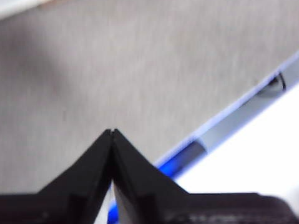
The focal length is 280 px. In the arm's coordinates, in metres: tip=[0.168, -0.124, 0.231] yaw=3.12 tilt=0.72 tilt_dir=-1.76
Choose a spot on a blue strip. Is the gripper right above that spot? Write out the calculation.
Blue strip: at (181, 157)
Where the gripper would land: (86, 172)
Offset right in the image ~ 0.119 m
Offset up in the image ~ 0.019 m
Image right, in the arm's axes = (cos(yaw), sin(yaw)) = (cos(3.12), sin(3.12)) = (-1.000, 0.022)
Image up, in the arm's axes = (-sin(yaw), cos(yaw)) = (-0.022, -1.000)
Move = offset right * image right + offset up * image up = 0.119 * (-1.000, 0.022) + 0.019 * (-0.022, -1.000) = (-0.119, -0.016) m
New position = tip + move = (0.168, -0.124) + (-0.119, -0.016) = (0.049, -0.140) m
Distance to move = sqrt((-0.119)**2 + (-0.016)**2) = 0.120 m
Lined up (within 0.02 m)? 0.120 >= 0.02, so no
